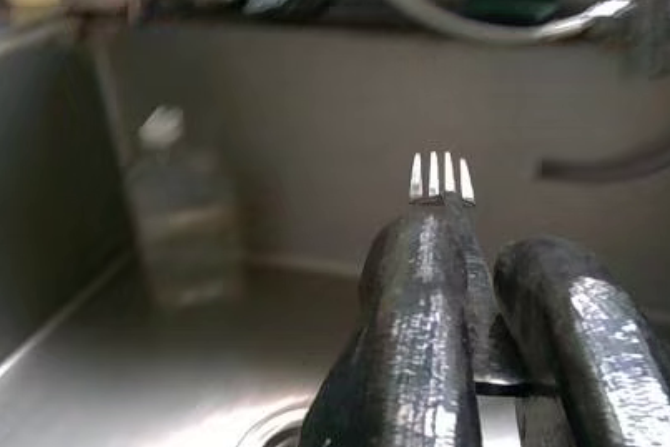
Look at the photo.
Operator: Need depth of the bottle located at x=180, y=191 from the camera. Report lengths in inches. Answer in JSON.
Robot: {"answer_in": 21}
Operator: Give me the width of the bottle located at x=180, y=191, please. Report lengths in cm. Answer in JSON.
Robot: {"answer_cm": 8}
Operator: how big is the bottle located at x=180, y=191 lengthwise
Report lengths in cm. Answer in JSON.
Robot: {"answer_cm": 17}
